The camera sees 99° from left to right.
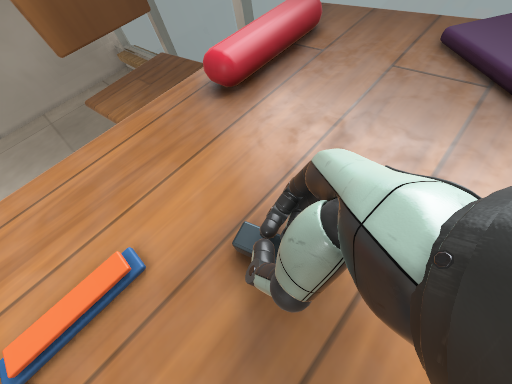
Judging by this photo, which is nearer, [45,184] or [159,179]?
[159,179]

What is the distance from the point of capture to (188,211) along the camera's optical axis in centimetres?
24.4

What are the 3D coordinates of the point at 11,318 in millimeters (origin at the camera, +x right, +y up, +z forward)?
(-233, -121, 208)

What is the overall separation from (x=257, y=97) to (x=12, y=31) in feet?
8.249

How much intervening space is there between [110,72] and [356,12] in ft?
8.520

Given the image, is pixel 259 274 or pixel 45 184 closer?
pixel 259 274

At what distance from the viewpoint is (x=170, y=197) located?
0.259m

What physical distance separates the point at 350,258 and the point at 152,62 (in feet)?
4.409

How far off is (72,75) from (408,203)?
9.347 feet

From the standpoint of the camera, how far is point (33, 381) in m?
0.177

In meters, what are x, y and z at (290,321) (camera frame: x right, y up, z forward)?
(0.027, -0.101, 0.171)

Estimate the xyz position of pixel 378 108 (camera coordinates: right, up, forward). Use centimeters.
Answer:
(16.0, 10.9, 28.6)

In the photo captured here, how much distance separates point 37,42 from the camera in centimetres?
177.9

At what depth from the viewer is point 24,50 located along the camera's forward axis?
1750 mm

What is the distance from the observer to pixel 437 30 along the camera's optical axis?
36.6cm

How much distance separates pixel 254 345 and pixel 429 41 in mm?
491

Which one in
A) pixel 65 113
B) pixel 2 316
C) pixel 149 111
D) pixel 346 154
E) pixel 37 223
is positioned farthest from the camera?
pixel 65 113

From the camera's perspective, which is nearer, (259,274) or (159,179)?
(259,274)

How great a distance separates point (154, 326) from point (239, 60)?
350 millimetres

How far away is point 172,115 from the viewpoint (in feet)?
1.153

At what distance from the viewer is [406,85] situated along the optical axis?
30.2 centimetres

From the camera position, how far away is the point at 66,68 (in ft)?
6.494

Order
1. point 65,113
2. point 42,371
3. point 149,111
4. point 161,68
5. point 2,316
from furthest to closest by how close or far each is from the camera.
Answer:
point 65,113, point 161,68, point 149,111, point 2,316, point 42,371
